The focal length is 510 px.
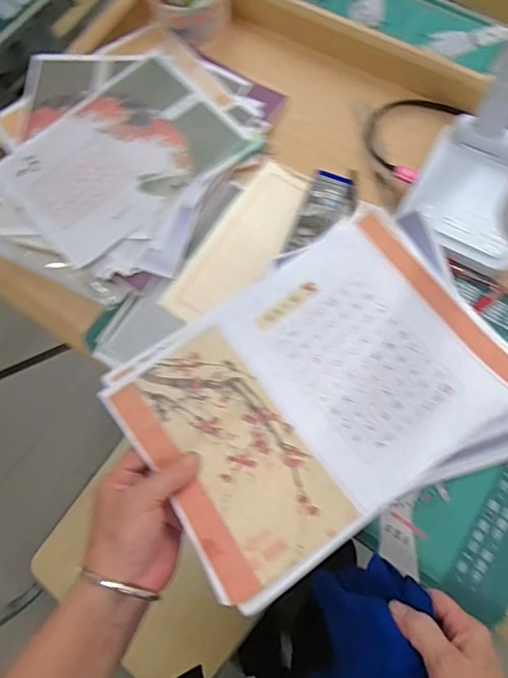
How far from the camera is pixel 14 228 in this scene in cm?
66.5

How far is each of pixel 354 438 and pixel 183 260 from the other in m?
0.36

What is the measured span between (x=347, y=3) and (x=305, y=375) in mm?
937

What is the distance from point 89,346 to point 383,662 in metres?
0.47

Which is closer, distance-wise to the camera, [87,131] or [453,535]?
[453,535]

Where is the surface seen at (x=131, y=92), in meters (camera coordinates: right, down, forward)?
(-0.178, -0.359, 0.728)

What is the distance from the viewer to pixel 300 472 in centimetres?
41.2

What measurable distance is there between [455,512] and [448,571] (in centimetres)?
6.0

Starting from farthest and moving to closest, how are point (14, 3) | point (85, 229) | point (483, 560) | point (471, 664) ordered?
point (14, 3) > point (85, 229) > point (483, 560) > point (471, 664)

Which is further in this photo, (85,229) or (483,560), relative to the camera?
(85,229)

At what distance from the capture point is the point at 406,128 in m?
0.69

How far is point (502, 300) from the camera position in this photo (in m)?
0.61

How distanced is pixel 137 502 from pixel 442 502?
0.35m

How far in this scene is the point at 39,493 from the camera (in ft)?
4.44

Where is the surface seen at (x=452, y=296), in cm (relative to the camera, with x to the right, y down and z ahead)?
(17.6, -3.8, 44.4)

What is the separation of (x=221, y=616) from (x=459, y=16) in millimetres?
1207

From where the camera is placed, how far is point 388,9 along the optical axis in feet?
3.28

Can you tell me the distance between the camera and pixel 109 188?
0.68 meters

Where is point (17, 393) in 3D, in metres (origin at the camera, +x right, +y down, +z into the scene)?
(-0.611, 0.136, 1.372)

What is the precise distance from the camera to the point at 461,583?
0.55 metres

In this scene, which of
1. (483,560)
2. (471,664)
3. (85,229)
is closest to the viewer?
(471,664)

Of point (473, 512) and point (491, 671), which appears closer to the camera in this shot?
point (491, 671)

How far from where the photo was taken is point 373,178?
2.266 ft
